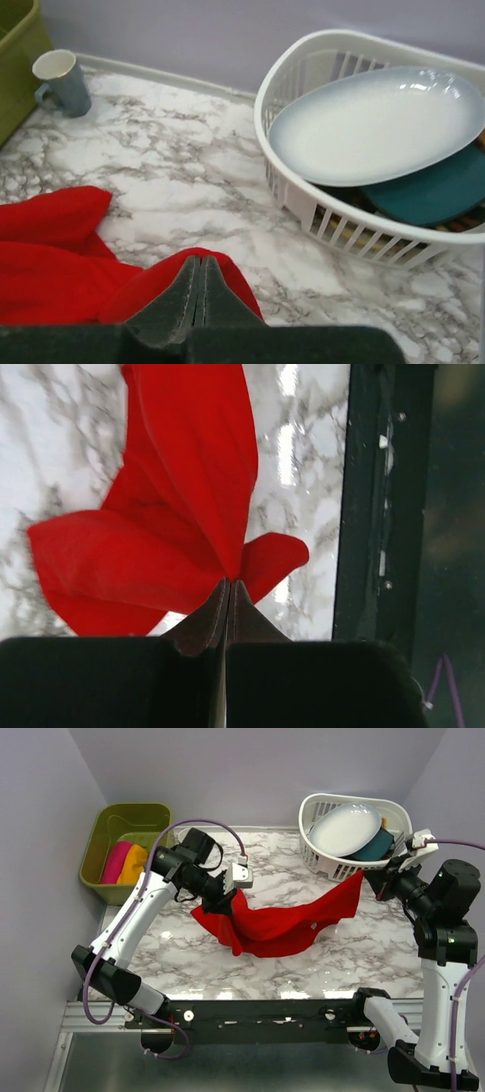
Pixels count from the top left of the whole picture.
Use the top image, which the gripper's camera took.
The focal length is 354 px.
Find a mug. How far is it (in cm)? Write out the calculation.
Location: (63, 79)
Edges: (34, 93), (83, 77)
Apparent span = sqrt((83 - 34)^2 + (93 - 77)^2) = 52 px
Actual span: about 9.8 cm
Depth = focal length * actual span / apparent span = 354 * 9.8 / 52 = 66.7 cm
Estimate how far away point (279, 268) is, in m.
0.551
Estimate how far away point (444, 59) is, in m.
0.526
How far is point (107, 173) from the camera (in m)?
0.666
